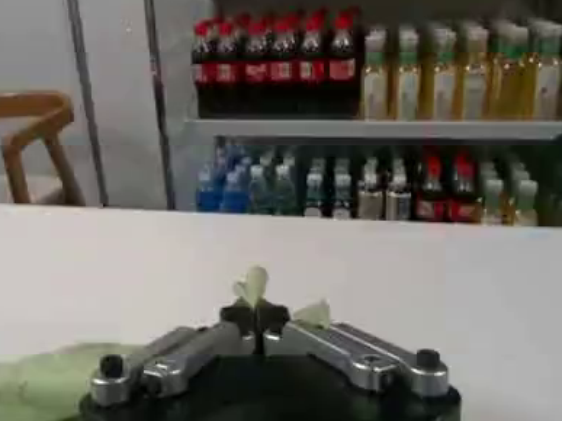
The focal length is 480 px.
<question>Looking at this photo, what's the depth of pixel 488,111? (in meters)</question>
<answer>1.147</answer>
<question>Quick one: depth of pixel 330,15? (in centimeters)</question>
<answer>143.8</answer>
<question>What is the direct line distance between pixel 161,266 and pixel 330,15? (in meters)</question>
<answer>1.219</answer>
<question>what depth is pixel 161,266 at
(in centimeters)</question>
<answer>42.3</answer>
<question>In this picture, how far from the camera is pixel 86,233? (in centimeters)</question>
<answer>48.9</answer>
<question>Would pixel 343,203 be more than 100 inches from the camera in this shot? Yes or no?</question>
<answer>no</answer>
